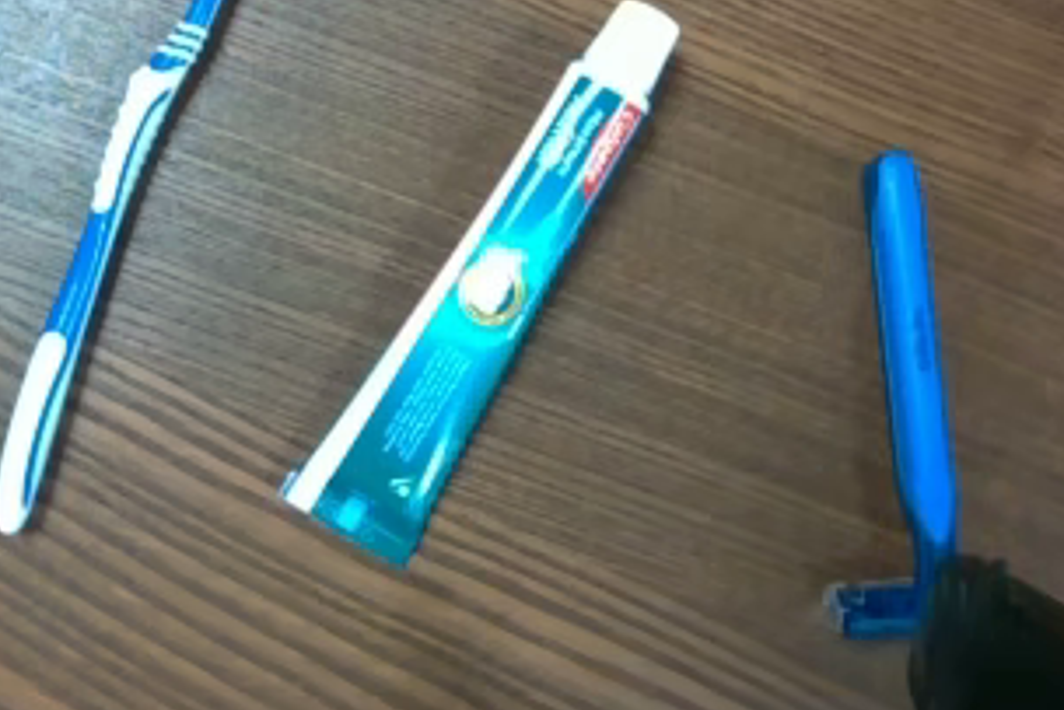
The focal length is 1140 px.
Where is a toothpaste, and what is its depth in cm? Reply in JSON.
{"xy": [369, 480], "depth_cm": 26.9}
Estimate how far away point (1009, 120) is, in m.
0.281
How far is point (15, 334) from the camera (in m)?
0.279
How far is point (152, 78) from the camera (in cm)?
27.6
